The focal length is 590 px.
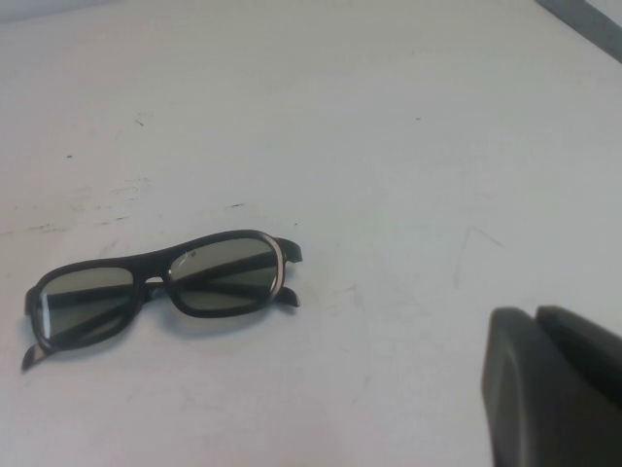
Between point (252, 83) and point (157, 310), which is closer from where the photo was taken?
point (157, 310)

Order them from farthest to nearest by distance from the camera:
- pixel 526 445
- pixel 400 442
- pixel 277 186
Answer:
pixel 277 186 > pixel 400 442 > pixel 526 445

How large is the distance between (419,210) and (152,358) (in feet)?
0.588

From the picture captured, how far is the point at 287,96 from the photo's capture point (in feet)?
1.576

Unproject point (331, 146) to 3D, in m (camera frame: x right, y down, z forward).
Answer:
(0.016, -0.072, 0.425)

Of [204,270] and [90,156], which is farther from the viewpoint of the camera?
[90,156]

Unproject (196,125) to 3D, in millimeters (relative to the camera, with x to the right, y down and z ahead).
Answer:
(-90, -97, 472)

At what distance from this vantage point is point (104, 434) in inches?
11.28

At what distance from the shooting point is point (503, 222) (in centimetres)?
34.6

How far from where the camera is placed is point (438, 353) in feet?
0.952

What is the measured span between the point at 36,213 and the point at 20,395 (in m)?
0.156

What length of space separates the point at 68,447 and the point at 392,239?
20.3 cm

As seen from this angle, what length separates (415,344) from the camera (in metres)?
0.296

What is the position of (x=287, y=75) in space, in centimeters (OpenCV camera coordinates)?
(-1.9, -14.6, 50.6)

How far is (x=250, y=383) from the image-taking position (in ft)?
0.967

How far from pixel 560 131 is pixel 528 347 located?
0.338 metres

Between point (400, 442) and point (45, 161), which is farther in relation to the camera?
point (45, 161)

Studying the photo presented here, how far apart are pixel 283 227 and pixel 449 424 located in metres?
0.163

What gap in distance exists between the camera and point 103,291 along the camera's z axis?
1.109 ft

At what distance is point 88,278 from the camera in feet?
1.119

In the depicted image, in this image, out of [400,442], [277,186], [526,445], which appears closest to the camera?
[526,445]

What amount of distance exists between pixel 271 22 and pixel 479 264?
1.212 ft

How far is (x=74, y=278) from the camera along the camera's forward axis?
1.122 feet
